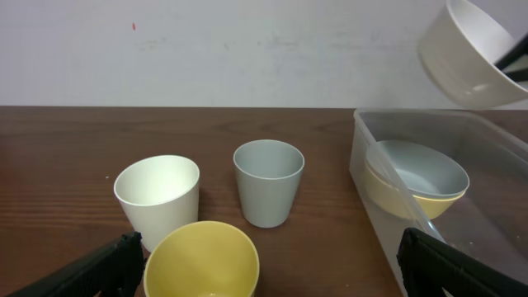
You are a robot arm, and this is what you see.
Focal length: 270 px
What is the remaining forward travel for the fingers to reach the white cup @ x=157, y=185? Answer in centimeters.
17.4 centimeters.
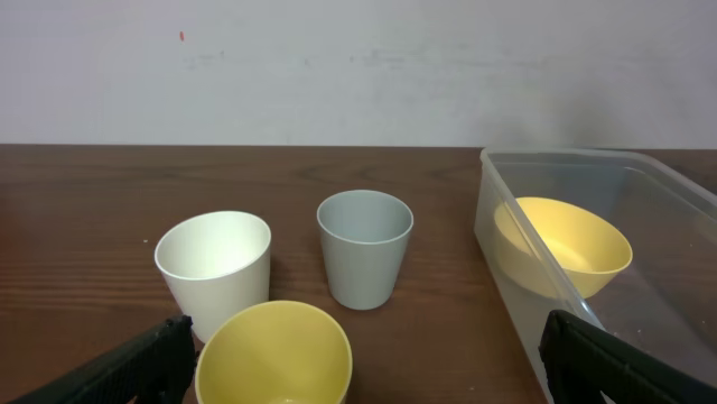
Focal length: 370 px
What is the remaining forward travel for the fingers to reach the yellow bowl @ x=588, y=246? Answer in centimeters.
23.0 centimeters.
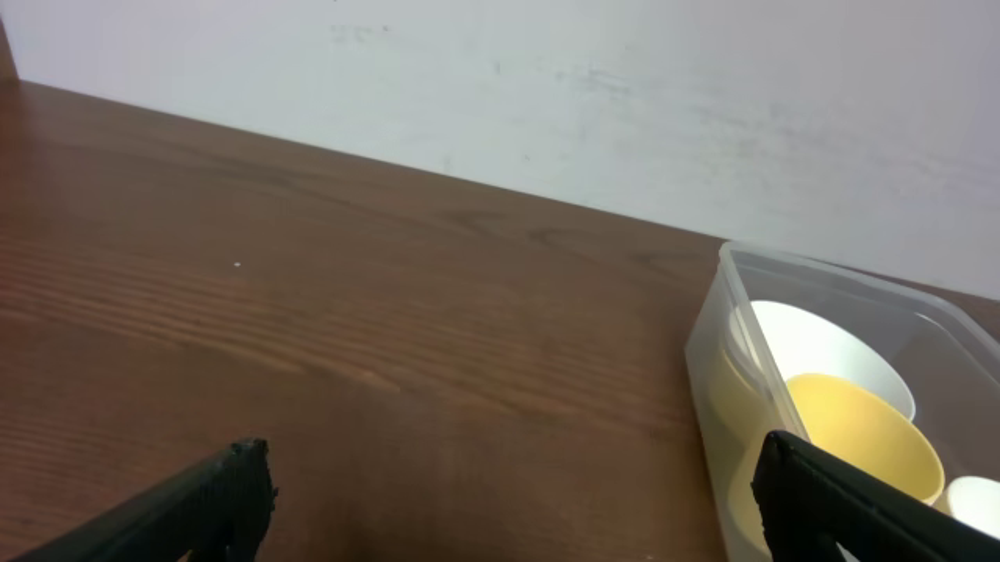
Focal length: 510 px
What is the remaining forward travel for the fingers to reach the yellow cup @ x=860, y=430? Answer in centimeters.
13.4 centimeters.
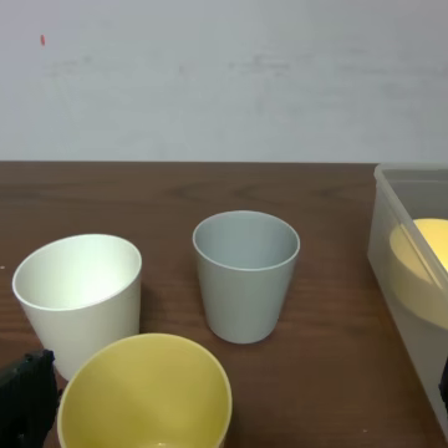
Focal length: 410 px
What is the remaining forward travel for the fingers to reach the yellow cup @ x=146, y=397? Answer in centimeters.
9.0 centimeters.
